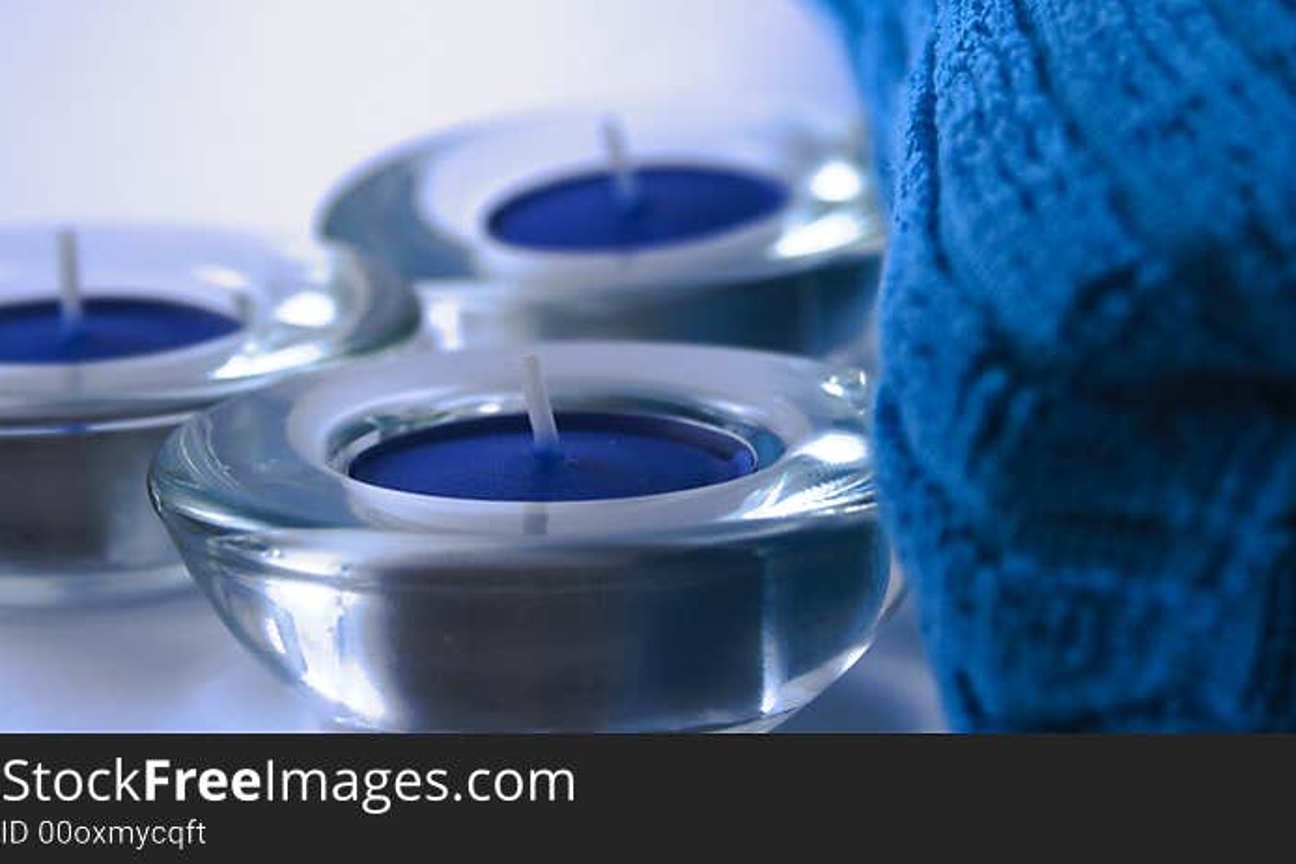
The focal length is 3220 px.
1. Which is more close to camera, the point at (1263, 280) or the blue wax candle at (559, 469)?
the point at (1263, 280)
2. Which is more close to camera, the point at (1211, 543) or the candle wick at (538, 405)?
the point at (1211, 543)
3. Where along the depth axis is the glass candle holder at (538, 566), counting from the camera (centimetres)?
26.8 cm
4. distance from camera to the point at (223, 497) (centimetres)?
28.2 cm
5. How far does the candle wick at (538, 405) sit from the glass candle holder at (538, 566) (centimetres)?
3.4 cm
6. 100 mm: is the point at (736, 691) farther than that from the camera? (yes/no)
yes
